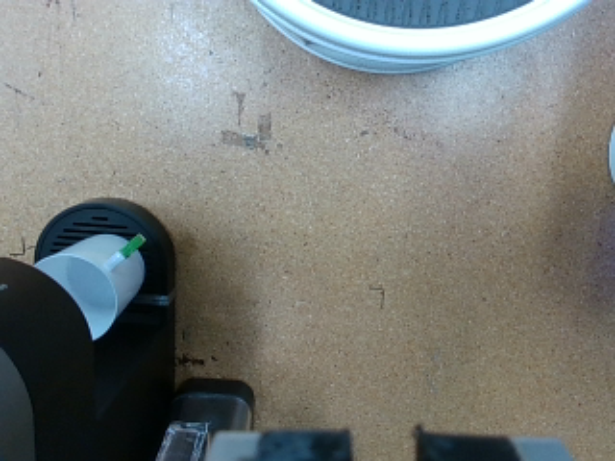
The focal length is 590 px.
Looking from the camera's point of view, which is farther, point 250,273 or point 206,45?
point 250,273

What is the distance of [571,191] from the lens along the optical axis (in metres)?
0.532

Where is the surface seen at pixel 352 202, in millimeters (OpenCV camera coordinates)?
(32, -25, 539)

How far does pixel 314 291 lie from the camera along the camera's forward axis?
0.559 m

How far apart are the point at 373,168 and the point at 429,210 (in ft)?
0.212

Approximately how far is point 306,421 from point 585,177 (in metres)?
0.351

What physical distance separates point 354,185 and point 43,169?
28.4 cm

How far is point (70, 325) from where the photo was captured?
34.3 centimetres

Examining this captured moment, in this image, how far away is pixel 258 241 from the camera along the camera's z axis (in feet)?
1.802

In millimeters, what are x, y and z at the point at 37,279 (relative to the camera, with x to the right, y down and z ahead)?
(-161, 29, 341)

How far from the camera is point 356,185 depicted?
1.756 ft

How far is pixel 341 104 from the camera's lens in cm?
52.0

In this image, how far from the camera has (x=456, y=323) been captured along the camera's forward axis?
1.846ft

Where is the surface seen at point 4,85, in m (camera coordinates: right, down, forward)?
(-0.276, -0.127, 0.523)

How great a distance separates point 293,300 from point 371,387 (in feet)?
0.386

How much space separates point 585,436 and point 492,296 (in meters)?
0.176

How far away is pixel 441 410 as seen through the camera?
0.583 m

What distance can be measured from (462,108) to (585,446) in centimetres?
35.8

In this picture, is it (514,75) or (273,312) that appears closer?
(514,75)

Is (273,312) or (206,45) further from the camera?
(273,312)

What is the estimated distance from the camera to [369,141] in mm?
526
